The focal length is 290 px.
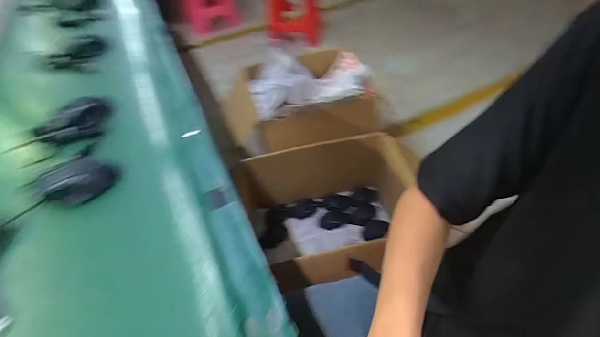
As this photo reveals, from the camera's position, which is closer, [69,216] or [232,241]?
[232,241]

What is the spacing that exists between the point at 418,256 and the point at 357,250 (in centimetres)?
39.2

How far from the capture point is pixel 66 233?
0.47 meters

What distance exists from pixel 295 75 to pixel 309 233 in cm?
64.3

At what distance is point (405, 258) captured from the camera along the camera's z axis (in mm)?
322

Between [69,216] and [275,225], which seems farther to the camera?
[275,225]

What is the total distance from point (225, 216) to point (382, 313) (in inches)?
9.05

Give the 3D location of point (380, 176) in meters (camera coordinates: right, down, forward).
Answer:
(0.310, 0.030, 1.103)

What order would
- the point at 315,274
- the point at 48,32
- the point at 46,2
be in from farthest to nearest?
the point at 46,2 → the point at 48,32 → the point at 315,274

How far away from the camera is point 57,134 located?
0.50 metres

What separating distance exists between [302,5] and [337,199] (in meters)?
1.66

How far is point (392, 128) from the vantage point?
150.7 centimetres

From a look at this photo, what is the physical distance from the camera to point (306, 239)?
105.8cm

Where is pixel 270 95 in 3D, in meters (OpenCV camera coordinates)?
(-0.118, -0.295, 1.158)

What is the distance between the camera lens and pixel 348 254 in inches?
27.39

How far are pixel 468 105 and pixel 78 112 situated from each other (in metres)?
1.75

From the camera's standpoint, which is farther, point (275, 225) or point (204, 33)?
point (204, 33)

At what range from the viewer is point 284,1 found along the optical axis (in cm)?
199.9

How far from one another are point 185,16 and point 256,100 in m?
1.67

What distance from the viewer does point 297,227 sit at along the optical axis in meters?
1.07

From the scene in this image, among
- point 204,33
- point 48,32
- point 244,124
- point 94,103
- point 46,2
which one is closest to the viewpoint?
point 94,103

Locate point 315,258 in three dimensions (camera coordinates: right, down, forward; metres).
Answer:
(0.037, 0.218, 0.701)

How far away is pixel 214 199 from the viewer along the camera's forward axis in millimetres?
420
